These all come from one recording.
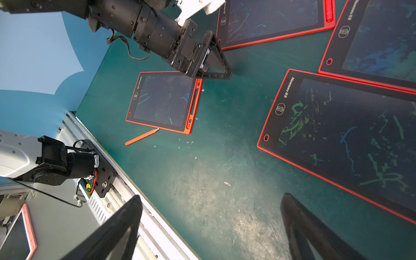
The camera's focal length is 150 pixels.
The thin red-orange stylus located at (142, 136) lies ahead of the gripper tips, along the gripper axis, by 10.4 inches.
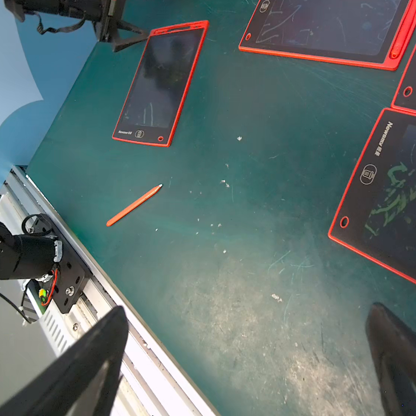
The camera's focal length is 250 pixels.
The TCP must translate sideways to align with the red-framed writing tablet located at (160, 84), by 6.1 inches left.
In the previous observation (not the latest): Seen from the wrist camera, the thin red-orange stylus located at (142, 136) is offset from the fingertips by 7.1 inches left.
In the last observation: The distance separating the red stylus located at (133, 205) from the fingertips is 13.8 inches.
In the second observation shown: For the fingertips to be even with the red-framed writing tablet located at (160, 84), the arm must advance 16.4 inches.
